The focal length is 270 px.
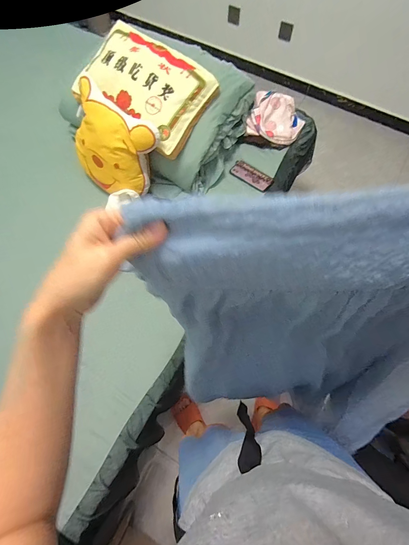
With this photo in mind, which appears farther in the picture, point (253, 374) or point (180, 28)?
point (180, 28)

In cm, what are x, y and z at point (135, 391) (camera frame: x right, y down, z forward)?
(-20.1, 34.5, 78.7)

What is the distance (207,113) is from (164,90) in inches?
6.19

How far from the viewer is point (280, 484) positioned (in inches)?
10.11

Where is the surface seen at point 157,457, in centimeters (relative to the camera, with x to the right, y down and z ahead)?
(-21.2, 83.8, 122.5)

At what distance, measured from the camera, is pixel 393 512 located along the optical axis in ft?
0.757

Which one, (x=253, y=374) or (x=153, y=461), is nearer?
(x=253, y=374)

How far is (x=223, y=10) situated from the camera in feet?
6.736

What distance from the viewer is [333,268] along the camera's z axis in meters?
0.246

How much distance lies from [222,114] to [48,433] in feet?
3.357

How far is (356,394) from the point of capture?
1.922 feet

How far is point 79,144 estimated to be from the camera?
3.205ft

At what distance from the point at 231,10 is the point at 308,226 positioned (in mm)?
2645

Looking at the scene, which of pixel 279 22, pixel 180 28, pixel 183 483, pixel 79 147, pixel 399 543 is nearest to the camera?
pixel 399 543

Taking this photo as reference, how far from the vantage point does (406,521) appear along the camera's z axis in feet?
0.721

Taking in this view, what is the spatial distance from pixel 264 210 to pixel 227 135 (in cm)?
92.9

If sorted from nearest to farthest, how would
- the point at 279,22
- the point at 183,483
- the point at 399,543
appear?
the point at 399,543
the point at 183,483
the point at 279,22

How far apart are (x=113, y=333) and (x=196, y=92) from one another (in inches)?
31.99

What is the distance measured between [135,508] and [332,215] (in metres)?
1.390

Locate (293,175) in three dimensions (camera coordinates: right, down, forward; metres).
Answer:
(0.384, -0.419, 1.169)

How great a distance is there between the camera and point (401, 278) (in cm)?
24.7

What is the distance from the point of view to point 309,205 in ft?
0.701
